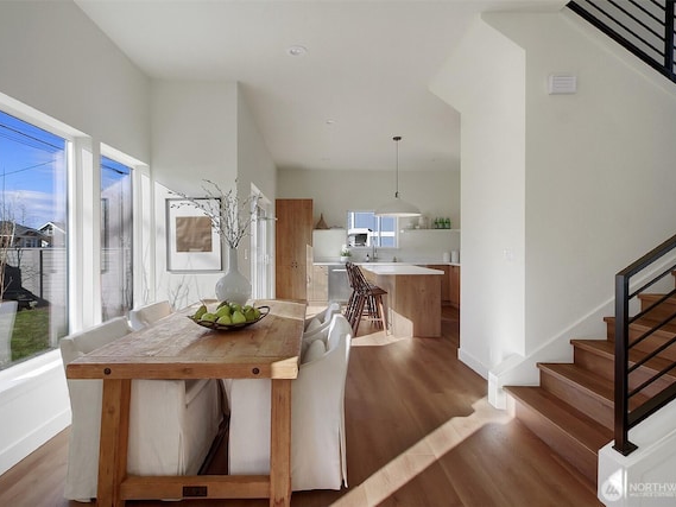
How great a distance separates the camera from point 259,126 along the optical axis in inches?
219

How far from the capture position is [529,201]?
2.90m

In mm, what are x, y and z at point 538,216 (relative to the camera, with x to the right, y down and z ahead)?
(1458, -268, 2903)

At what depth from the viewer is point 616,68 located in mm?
2916

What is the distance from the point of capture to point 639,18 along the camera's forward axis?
349 cm

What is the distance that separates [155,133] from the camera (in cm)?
402

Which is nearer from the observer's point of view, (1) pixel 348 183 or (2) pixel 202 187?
(2) pixel 202 187

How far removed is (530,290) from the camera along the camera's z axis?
2915 mm

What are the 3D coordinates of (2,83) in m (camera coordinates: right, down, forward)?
(-1.83, -0.93, 2.12)

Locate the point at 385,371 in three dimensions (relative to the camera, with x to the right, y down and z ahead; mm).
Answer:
(463, 1151, 3877)

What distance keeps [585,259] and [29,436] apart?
3836 millimetres

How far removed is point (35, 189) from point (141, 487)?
2032 mm

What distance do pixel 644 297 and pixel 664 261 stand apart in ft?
0.95

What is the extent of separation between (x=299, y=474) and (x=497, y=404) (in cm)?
173

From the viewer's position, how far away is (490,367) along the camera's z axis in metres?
3.53

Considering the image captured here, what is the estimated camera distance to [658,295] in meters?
2.97

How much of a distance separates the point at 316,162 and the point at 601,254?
5922 mm

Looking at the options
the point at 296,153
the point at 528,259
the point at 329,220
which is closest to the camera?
the point at 528,259

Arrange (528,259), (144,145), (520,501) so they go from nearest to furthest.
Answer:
(520,501) → (528,259) → (144,145)

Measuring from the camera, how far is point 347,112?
502 cm

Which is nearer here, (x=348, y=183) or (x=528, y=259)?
(x=528, y=259)

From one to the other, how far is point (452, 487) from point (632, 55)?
10.5 ft
